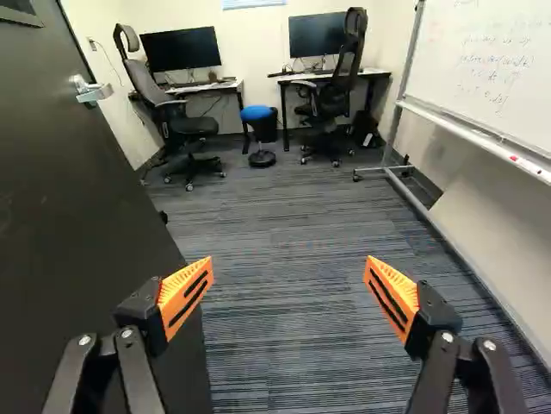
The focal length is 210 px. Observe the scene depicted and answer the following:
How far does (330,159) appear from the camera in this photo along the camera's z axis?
92.30 inches

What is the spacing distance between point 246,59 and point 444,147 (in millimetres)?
2360

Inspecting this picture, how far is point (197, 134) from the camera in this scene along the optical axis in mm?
1808

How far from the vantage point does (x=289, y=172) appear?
85.69 inches

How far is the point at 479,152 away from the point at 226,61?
270.7cm

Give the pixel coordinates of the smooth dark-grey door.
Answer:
[68,197]

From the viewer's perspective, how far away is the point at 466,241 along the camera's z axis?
3.796 feet

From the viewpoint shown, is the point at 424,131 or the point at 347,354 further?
the point at 424,131

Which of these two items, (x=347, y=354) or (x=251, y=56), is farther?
(x=251, y=56)

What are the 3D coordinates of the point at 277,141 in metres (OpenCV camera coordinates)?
(-0.075, -1.036, 2.868)

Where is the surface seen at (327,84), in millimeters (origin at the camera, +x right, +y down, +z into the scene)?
(395, -1155, 1802)

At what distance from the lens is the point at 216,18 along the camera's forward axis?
2.25 metres

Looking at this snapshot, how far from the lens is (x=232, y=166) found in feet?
7.76

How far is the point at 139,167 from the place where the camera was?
231.3 cm

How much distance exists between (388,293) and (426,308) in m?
0.03

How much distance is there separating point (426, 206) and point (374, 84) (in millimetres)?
1844

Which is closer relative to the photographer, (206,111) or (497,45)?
(497,45)

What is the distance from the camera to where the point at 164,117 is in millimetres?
1686
